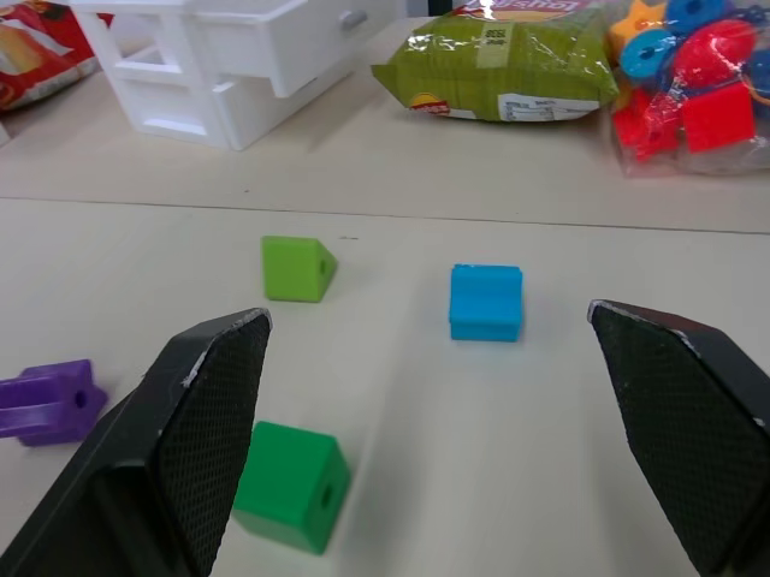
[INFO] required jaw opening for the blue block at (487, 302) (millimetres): 29
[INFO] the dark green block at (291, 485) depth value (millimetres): 136
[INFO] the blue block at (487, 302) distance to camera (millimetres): 191
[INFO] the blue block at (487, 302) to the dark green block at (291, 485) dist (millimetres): 102
